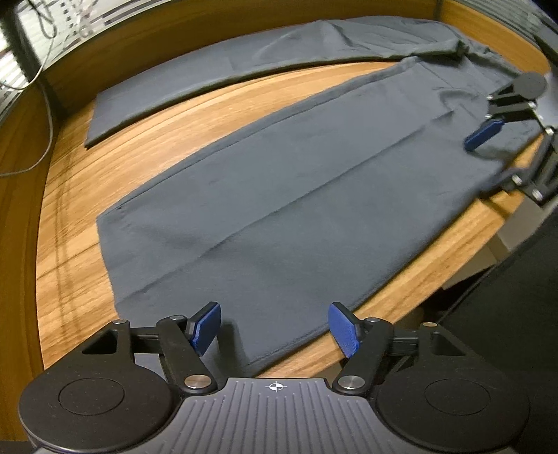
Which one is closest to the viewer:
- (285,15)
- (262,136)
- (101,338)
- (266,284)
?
(101,338)

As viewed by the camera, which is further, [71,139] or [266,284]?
[71,139]

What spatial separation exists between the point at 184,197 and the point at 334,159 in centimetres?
13.1

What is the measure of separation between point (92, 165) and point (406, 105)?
379 mm

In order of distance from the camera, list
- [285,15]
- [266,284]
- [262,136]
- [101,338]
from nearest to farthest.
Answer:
1. [101,338]
2. [266,284]
3. [262,136]
4. [285,15]

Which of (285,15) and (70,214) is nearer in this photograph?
(70,214)

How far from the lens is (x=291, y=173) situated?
0.686 feet

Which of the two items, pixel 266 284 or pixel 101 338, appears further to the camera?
pixel 266 284

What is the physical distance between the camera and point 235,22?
37.6 centimetres

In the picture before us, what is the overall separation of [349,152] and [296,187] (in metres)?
0.063

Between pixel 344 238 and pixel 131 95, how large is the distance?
376 mm

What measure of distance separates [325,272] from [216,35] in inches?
19.33

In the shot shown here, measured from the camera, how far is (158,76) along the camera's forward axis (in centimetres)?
32.5

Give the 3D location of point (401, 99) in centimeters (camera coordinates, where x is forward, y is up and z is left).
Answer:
(24.9, 16.5, -14.6)

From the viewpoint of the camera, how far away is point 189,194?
20.8 cm

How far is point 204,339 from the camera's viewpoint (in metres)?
0.100

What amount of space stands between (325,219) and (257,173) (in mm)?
70

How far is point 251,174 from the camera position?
0.212 meters

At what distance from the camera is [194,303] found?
0.540 feet

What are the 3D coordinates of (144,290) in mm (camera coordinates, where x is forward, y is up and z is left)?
(171, -37, 98)

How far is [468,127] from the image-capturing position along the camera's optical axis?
0.728 feet

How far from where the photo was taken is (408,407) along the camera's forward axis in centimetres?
4.7

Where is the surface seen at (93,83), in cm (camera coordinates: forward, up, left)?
(32.7, 29.1, 34.5)
